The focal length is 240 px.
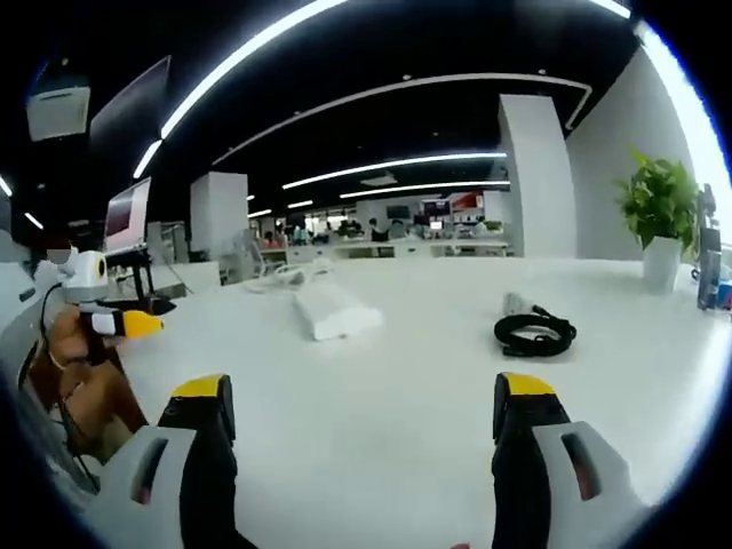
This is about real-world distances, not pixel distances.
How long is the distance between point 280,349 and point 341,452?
18.9cm

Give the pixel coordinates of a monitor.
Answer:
[126,217]

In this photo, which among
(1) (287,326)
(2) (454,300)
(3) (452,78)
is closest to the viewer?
(1) (287,326)

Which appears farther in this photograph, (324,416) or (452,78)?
(452,78)

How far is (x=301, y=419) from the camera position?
0.160 meters

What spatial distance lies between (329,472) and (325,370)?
0.439 feet

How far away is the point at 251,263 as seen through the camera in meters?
3.736

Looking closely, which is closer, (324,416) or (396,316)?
(324,416)

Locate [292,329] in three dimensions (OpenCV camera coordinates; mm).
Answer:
(-112, 88, 359)

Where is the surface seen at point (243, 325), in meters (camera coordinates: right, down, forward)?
(-0.211, 0.091, 0.377)

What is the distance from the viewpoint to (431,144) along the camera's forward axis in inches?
160.87

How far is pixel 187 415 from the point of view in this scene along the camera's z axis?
58 millimetres

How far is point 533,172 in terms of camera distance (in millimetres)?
2255

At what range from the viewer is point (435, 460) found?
0.112 meters

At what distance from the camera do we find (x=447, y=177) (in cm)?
497.3

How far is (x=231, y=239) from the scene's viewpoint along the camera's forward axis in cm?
439.1

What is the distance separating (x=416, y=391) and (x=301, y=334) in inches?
7.97

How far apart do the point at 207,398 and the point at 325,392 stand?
5.53 inches

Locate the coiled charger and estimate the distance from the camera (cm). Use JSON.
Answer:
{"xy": [534, 329], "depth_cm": 25.0}
